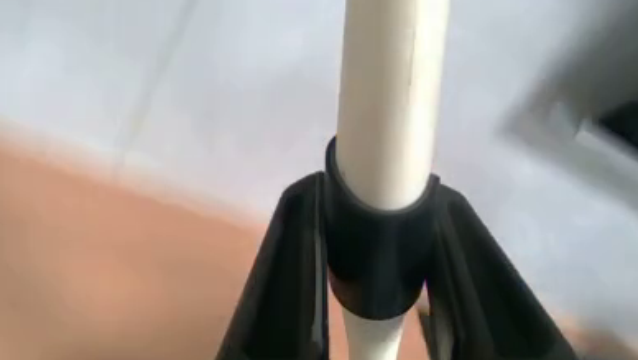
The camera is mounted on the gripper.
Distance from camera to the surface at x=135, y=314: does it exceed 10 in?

yes

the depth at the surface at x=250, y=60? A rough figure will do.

26 in

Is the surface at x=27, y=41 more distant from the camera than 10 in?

yes

